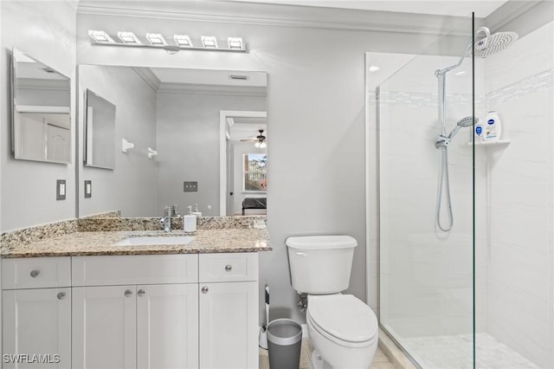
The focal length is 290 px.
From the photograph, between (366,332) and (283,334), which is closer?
(366,332)

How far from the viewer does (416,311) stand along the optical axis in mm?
1695

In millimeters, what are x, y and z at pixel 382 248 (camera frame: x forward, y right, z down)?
(2070, 751, 454)

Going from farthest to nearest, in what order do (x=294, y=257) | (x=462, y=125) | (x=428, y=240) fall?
(x=294, y=257) > (x=428, y=240) > (x=462, y=125)

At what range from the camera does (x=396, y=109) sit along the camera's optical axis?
187 cm

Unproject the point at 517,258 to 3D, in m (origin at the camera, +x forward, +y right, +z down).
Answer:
(1.89, 1.56, 0.48)

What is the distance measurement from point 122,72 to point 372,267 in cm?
219

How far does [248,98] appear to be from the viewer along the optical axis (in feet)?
6.64

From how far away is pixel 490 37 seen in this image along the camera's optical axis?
5.26 ft

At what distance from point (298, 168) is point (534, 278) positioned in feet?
5.27

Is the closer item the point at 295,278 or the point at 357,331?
the point at 357,331

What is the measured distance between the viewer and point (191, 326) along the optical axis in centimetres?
143

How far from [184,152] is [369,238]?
144cm

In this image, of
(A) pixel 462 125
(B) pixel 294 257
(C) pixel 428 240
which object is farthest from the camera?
(B) pixel 294 257

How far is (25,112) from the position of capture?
1.50 metres

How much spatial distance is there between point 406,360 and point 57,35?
2840 millimetres

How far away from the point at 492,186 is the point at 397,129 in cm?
86

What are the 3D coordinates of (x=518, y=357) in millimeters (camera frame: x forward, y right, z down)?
(1831, 1528, 1091)

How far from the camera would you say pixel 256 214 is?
204 cm

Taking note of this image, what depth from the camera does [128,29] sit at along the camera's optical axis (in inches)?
76.4

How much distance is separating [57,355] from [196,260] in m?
0.77

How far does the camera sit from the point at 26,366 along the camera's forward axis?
1.35 metres
